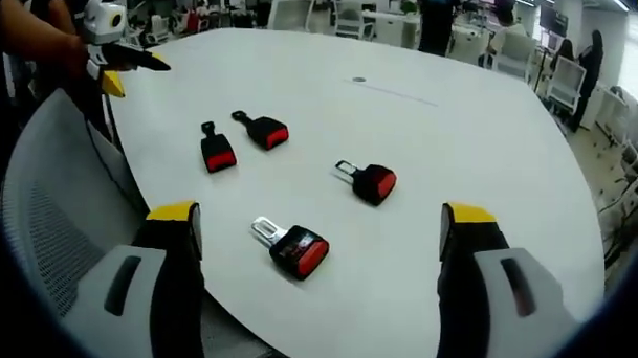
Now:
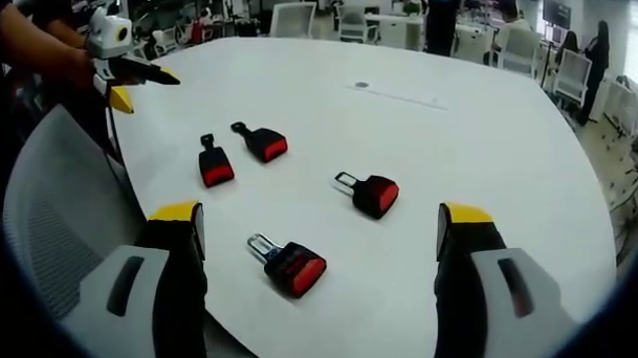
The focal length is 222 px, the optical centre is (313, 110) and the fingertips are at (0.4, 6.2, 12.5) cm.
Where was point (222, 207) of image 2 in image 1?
[225, 192]
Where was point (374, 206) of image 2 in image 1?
[373, 194]
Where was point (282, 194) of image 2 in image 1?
[284, 180]
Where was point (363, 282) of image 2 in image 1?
[364, 265]
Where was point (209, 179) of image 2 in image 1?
[211, 165]
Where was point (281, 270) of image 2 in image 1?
[286, 253]
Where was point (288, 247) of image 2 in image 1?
[292, 230]
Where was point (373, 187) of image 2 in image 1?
[372, 176]
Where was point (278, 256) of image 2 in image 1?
[282, 240]
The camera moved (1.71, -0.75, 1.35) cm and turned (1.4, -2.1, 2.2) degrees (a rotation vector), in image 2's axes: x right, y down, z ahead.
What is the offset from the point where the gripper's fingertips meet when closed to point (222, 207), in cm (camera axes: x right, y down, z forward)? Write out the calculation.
Same point in image 1: (225, 192)
Lens distortion: too large to triangulate
Depth ≈ 27.6 cm
Right of the camera ≈ -13.0 cm
Down from the camera ≈ 14.0 cm
Offset = (right, down, depth) - fingertips = (-13.0, 14.0, 27.6) - (0.4, 6.2, 12.5) = (-13.4, 7.8, 15.1) cm
Is that point where the fingertips would close? no
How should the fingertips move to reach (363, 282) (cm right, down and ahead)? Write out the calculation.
Same point in image 1: (364, 265)
Lens distortion: large, but it mostly cancels out here
Without the rotation = (364, 265) rotated by (-1.4, 2.1, -2.2) degrees = (380, 272)
Disparity in x = 380 - 363 = 17 px
Pixels from centre = 380 - 313 = 67 px
Depth = (focal length × move right - pixels from centre × move ahead) / disparity = (222 × 1.71 - 67 × 1.35) / 17 = (379.62 - 90.45) / 17 = 289.17 / 17 = 17.0 cm
Right of the camera ≈ 5.0 cm
Down from the camera ≈ 17.4 cm
Offset = (right, down, depth) - fingertips = (5.0, 17.4, 17.0) - (0.4, 6.2, 12.5) = (4.6, 11.2, 4.5) cm
Is that point where the fingertips would close? no
